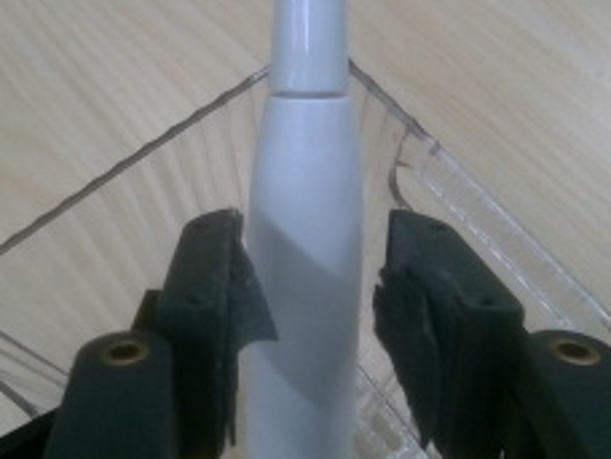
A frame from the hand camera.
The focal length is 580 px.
In terms of distance to the camera, between pixel x=170, y=342 and pixel x=65, y=248 the larger belongs to pixel x=65, y=248.
In the real scene, pixel x=582, y=14 and pixel x=558, y=387 are separated by 11 inches, point to point.
The z-distance from the camera to pixel x=119, y=218 is 9 inches.
The z-distance from the camera to pixel x=598, y=194 is 10 inches.
From the viewpoint of this photo, pixel x=582, y=14 is 11 inches away.
When pixel x=151, y=135 and pixel x=558, y=387 are compared by distance to the camera, the closer is pixel x=558, y=387.
The estimated distance from pixel x=170, y=342 to pixel x=598, y=194 is 9 inches.
